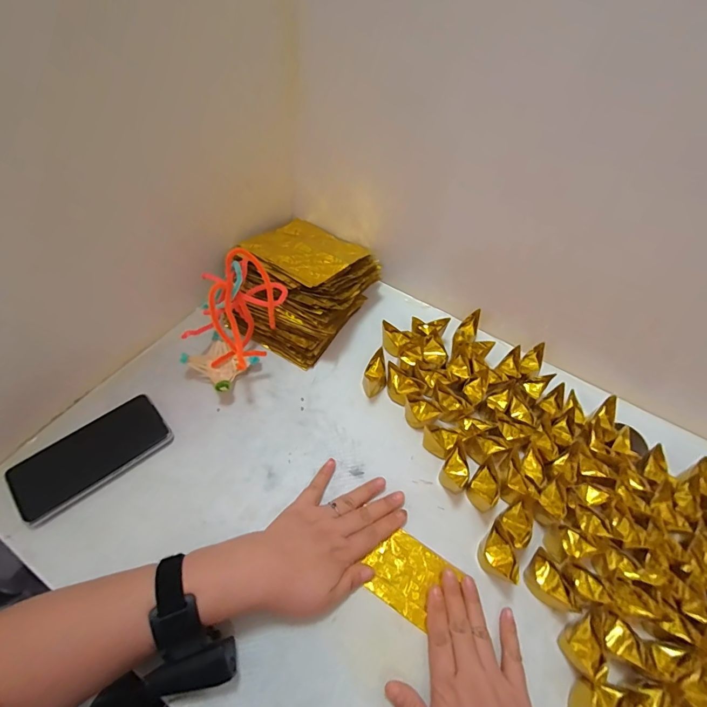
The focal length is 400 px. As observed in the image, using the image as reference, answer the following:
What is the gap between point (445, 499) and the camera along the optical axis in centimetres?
47.0

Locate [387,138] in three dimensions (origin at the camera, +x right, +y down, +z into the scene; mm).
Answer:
(52, -328, 615)

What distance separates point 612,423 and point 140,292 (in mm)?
613

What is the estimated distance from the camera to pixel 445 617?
38.9 cm

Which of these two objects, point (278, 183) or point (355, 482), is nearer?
point (355, 482)

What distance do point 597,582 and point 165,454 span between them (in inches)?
19.30

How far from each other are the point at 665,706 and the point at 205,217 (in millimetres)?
672

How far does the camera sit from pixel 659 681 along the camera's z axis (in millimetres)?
360

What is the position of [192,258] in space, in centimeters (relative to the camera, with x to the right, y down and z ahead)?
(-20.8, -12.3, 52.2)

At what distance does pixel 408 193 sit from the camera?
66.4 centimetres

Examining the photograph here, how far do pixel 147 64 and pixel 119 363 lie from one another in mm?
342

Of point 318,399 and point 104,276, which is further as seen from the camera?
point 318,399

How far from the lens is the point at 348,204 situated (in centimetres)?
64.6

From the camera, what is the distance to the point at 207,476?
46.5cm

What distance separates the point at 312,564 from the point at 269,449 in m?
0.150

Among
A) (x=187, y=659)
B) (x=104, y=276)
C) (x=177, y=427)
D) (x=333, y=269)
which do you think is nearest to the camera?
(x=187, y=659)

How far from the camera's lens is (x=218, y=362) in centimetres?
54.9

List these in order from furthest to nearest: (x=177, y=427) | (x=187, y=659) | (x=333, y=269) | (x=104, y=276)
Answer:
1. (x=333, y=269)
2. (x=177, y=427)
3. (x=104, y=276)
4. (x=187, y=659)

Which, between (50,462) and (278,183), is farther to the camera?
(278,183)

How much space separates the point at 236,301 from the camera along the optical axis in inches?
20.94

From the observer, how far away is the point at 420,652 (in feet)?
1.265

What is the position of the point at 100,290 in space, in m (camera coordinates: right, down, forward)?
(-0.274, -0.068, 0.436)

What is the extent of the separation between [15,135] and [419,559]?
0.485 m
